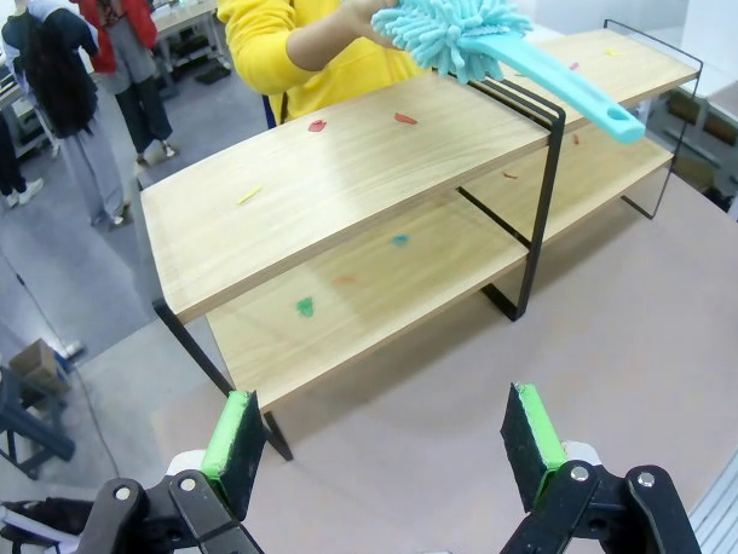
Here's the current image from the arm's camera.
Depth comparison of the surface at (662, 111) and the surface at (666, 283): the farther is the surface at (662, 111).
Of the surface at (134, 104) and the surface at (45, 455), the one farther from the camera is the surface at (134, 104).
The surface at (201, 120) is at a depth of 2.98 metres.
